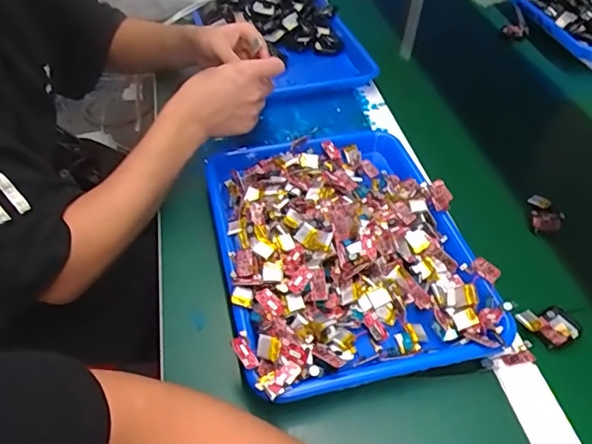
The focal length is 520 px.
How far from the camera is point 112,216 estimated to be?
0.56 meters

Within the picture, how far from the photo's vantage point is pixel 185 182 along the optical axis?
25.48 inches

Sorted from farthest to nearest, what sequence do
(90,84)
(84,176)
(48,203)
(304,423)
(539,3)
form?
(539,3) → (90,84) → (84,176) → (48,203) → (304,423)

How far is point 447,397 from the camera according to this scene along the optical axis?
45.9 centimetres

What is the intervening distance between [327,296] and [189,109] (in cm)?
26.2

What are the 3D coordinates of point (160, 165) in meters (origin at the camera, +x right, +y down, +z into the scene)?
(-0.147, -0.061, 0.563)

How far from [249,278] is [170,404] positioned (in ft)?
0.49

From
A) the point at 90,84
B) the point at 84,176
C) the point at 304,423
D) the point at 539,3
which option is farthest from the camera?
the point at 539,3

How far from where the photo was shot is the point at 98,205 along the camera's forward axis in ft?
1.80

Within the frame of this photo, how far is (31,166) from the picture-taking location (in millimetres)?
506

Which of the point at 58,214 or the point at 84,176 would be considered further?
the point at 84,176

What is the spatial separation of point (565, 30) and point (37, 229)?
2.896 ft

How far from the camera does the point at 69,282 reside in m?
0.55

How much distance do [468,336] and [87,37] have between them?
2.106ft

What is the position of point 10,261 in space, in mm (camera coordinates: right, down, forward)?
(-266, 37, 481)

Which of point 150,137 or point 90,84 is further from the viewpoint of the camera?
point 90,84

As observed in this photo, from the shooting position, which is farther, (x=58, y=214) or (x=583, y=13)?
(x=583, y=13)

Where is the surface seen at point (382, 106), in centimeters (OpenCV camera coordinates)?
(12.6, -16.8, 74.9)

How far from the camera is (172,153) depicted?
0.56 meters

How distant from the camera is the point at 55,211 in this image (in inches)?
20.06

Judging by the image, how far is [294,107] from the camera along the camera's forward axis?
0.78 m

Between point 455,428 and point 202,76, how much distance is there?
1.449 feet

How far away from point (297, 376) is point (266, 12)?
0.69m
